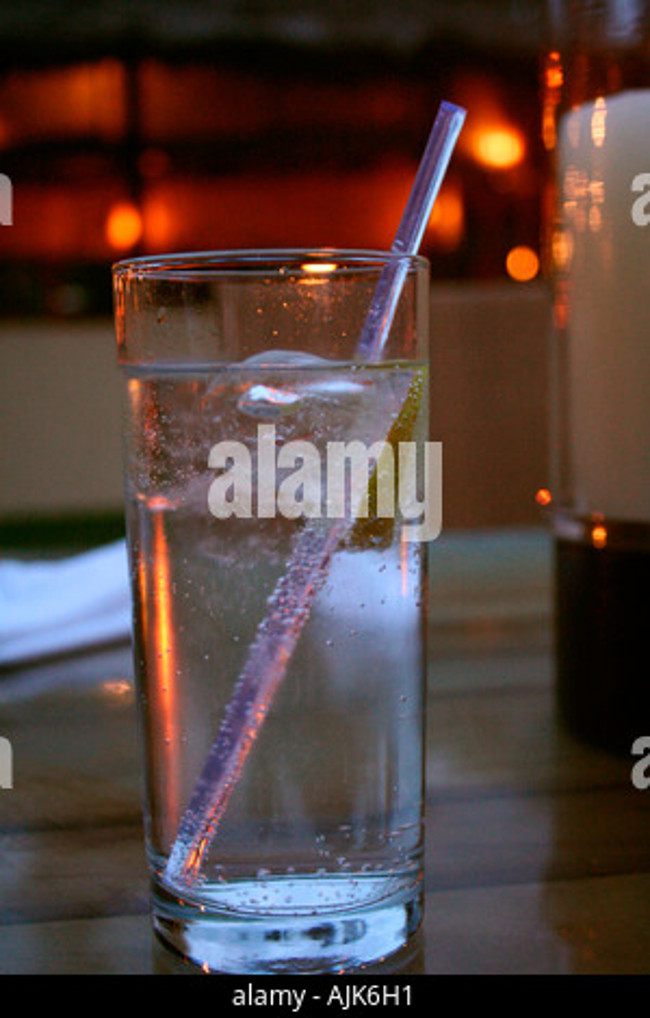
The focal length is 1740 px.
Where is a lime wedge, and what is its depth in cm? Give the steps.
Pixel: (395, 436)
Edge pixels: (362, 549), (423, 369)
Apparent span = √((423 − 362)² + (549 − 369)²) = 190 px
True span ≈ 4.3 cm
Depth = focal length × true span ÷ apparent span = 1740 × 4.3 ÷ 190 = 39.4 cm
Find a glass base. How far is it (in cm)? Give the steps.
Pixel: (291, 925)
Edge pixels: (157, 932), (421, 917)
Apparent span = √((421 − 157)² + (932 − 917)²) = 264 px
True span ≈ 5.8 cm
Depth = focal length × true span ÷ apparent span = 1740 × 5.8 ÷ 264 = 38.2 cm
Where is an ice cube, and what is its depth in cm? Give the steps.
Pixel: (293, 390)
Edge pixels: (241, 395), (360, 384)
Apparent span = √((360 − 241)² + (395 − 384)²) = 120 px
True span ≈ 2.7 cm
Depth = focal length × true span ÷ apparent span = 1740 × 2.7 ÷ 120 = 39.1 cm
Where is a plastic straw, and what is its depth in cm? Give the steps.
Pixel: (302, 557)
Edge pixels: (185, 889), (458, 109)
Apparent span = √((458 − 185)² + (889 − 109)²) = 826 px
True span ≈ 18.5 cm
Depth = focal length × true span ÷ apparent span = 1740 × 18.5 ÷ 826 = 39.0 cm
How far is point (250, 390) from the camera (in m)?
0.39
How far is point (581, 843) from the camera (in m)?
0.43
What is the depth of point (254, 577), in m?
0.39
